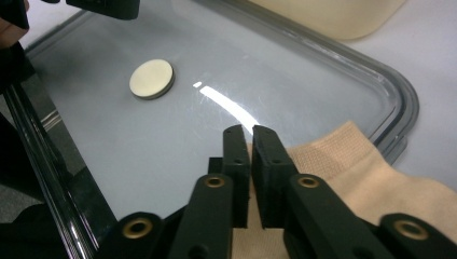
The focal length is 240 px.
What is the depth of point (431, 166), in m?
0.113
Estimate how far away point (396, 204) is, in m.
0.097
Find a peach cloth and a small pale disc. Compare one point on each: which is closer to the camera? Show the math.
Peach cloth: at (379, 191), depth ≈ 10.1 cm
Small pale disc: at (153, 77), depth ≈ 17.6 cm
Depths: 10.1 < 17.6
Answer: peach cloth
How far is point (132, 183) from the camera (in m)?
0.143
